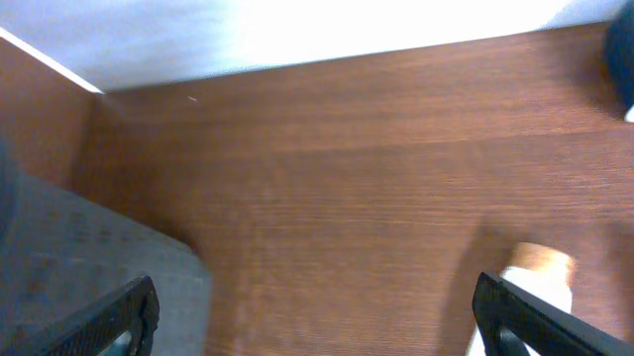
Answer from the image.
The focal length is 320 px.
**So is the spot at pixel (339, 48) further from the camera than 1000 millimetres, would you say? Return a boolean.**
false

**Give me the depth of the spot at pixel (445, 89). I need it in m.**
0.419 metres

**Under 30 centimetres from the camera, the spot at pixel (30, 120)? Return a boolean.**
false

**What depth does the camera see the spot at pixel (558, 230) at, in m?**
0.333 metres

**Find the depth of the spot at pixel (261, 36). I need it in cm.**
45.3 centimetres

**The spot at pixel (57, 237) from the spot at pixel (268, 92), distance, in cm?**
35.1 centimetres

